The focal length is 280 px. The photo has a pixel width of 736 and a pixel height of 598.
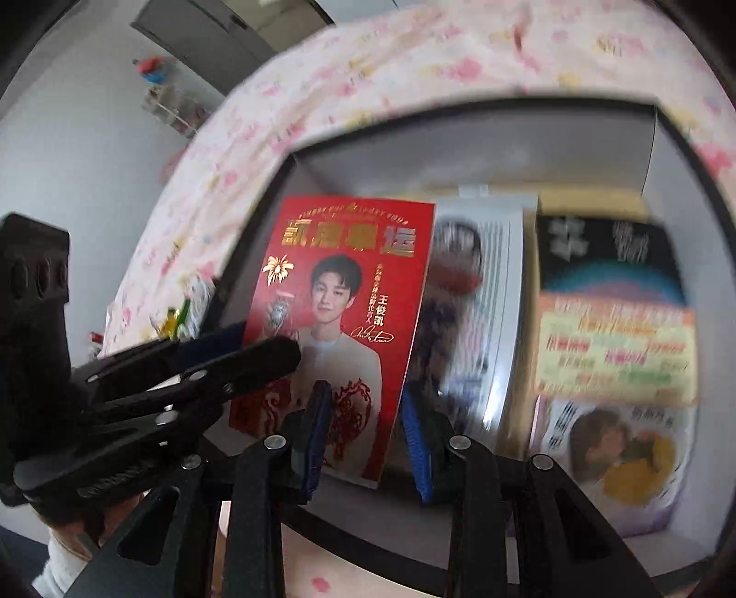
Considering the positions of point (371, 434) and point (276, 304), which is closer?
point (371, 434)

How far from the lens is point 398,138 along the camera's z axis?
17.3cm

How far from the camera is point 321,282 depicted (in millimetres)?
133

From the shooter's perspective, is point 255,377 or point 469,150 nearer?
point 255,377

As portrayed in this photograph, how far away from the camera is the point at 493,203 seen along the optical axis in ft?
0.553

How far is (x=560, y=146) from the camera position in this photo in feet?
0.427

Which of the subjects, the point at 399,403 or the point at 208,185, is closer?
the point at 399,403

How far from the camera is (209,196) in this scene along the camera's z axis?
1.710 ft

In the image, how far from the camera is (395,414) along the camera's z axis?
11.4 centimetres

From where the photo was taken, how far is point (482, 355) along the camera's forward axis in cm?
13.6

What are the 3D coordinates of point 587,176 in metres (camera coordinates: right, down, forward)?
(0.161, -0.100, 0.140)

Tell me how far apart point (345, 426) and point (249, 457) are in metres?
0.058

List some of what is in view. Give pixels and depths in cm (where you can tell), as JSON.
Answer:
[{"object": "yellow-labelled snack pack", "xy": [617, 349]}, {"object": "card", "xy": [340, 294], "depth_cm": 12.9}]

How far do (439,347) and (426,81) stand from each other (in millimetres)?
370

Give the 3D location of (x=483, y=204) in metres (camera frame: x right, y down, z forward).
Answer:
(0.081, -0.075, 0.172)

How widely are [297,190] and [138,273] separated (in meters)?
0.745

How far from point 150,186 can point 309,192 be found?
7.428 ft

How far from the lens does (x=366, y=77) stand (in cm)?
37.3
